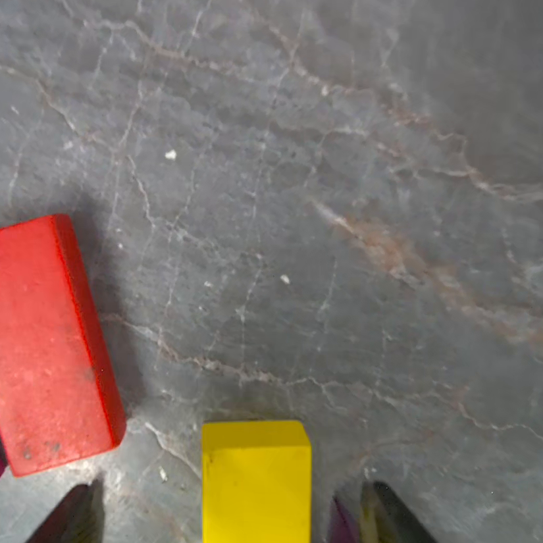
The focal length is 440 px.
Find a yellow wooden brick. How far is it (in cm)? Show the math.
Location: (258, 461)
Edges: (203, 535), (310, 535)
Apparent size = 310 - 203 = 107 px
Actual size ≈ 2.9 cm
Distance from the camera = focal length * actual size / apparent size = 440 * 2.9 / 107 = 11.9 cm
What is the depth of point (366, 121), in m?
0.127
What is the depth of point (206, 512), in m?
0.119
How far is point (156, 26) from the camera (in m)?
0.122
